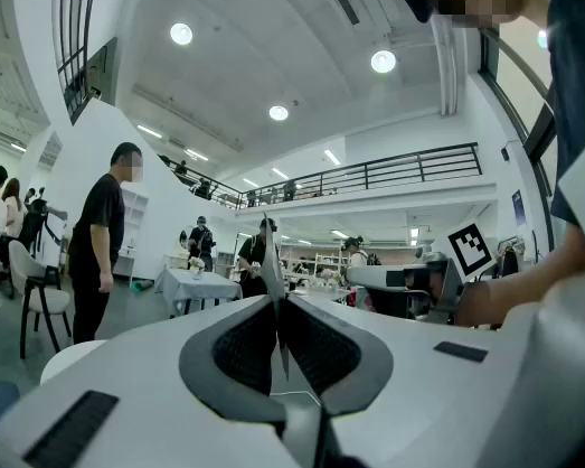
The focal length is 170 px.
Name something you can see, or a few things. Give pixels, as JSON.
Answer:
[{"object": "tea bag", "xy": [274, 279]}]

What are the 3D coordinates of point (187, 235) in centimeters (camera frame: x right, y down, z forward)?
(-314.0, 10.6, 454.4)

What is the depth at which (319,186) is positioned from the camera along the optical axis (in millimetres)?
5653

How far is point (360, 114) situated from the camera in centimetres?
477.8

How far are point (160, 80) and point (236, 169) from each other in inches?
216.06

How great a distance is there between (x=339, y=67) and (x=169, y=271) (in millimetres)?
6382

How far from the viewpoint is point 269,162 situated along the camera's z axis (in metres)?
7.73

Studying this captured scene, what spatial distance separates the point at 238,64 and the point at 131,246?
234.50 inches

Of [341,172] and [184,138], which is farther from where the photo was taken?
[184,138]

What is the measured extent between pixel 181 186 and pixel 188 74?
397.0 centimetres

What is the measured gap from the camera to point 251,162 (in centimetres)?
790.0

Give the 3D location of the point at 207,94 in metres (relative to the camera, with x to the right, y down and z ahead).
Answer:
(-3.087, -5.069, 4.521)

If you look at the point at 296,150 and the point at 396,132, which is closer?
the point at 396,132

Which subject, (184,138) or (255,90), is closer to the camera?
(255,90)

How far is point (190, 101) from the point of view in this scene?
15.520 ft

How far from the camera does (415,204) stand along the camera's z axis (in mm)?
3557

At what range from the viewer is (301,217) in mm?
5626

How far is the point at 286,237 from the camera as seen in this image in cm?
851.8
